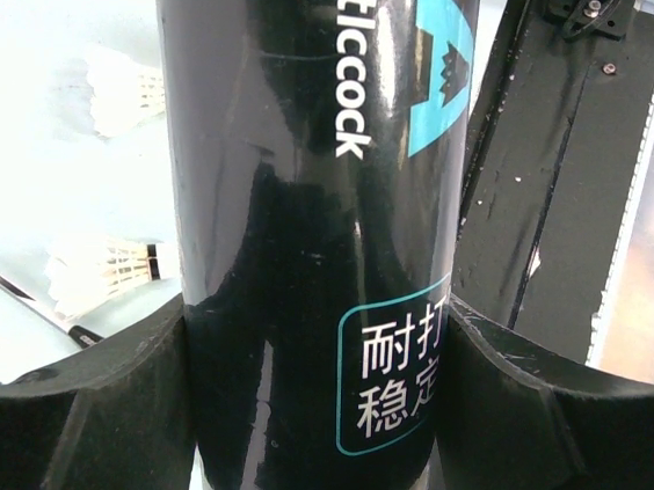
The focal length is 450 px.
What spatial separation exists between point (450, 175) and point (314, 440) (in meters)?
0.06

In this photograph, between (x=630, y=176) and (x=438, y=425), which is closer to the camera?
(x=438, y=425)

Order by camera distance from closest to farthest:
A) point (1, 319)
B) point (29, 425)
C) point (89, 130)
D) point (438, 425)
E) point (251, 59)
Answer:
point (29, 425), point (251, 59), point (438, 425), point (1, 319), point (89, 130)

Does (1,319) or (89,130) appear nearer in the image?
(1,319)

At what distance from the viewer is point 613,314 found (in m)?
0.34

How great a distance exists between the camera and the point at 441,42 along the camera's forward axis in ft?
0.25

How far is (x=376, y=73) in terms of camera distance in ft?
0.24

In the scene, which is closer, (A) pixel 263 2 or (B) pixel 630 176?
(A) pixel 263 2

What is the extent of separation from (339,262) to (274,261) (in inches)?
0.46

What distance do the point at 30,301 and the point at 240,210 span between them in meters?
0.33

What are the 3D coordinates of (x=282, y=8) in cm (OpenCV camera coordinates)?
(-0.7, -3.6, 6.8)

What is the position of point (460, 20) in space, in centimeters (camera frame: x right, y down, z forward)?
(2.4, -4.0, 7.9)

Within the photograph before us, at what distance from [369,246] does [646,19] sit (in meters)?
0.46

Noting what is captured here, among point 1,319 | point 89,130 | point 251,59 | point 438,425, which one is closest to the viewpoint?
point 251,59

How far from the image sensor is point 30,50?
373 millimetres

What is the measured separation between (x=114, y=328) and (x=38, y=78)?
0.720ft

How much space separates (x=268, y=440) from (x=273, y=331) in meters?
0.03

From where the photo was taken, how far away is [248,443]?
9.7cm

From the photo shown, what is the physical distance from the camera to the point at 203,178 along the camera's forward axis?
3.30 inches

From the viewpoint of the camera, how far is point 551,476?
0.212 ft

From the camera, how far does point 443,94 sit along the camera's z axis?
8.0 cm

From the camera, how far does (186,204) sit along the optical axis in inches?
3.58

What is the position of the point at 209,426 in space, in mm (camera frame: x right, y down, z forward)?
(-27, 42, 104)
